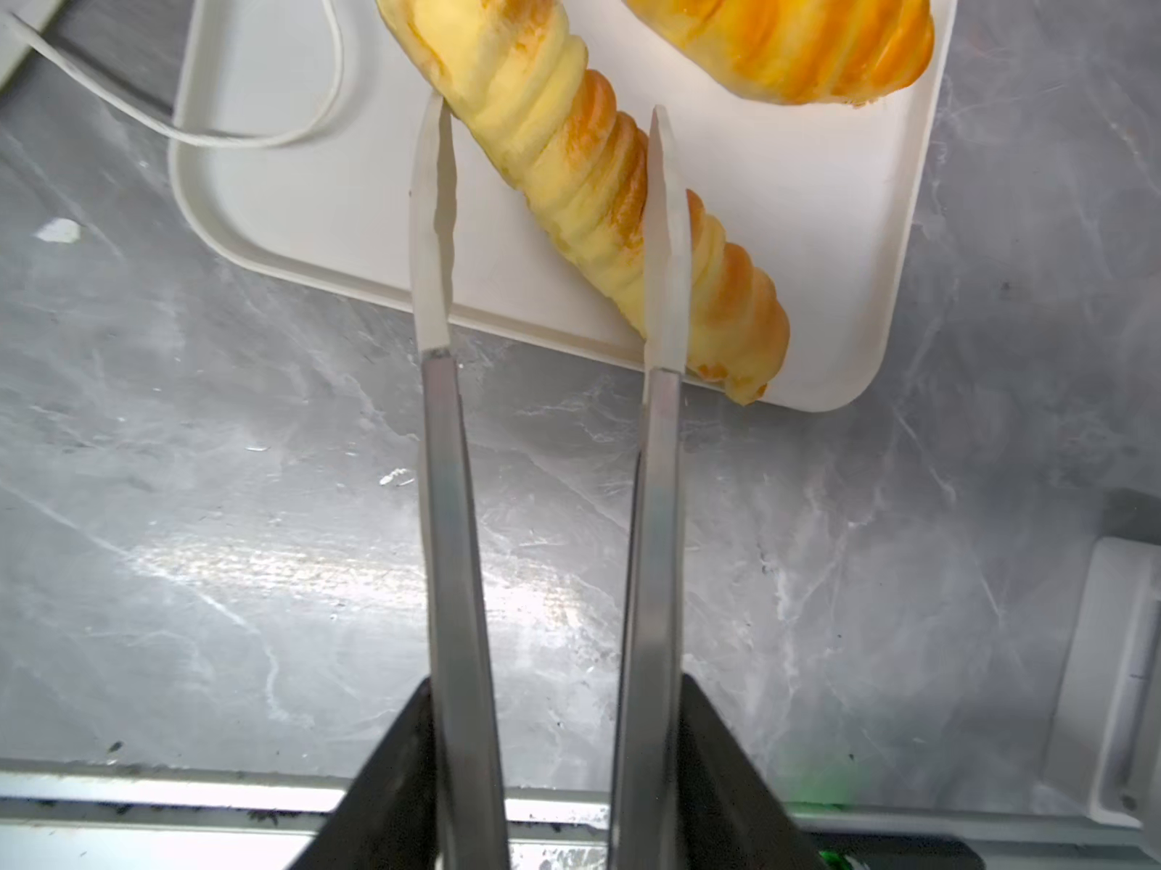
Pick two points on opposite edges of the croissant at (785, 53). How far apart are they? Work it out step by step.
Real size ≈ 10.5 cm
Edges: (682, 53), (932, 53)
Apparent size = 932 - 682 = 250 px
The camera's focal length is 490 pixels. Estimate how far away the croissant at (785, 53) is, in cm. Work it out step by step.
Distance from the camera = focal length · real size / apparent size = 490 · 10.5 / 250 = 20.6 cm
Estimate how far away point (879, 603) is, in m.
0.256
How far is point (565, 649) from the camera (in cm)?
22.7
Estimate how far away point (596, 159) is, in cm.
14.4
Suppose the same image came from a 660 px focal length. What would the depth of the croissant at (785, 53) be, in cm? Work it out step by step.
Distance from the camera = focal length · real size / apparent size = 660 · 10.5 / 250 = 27.7 cm
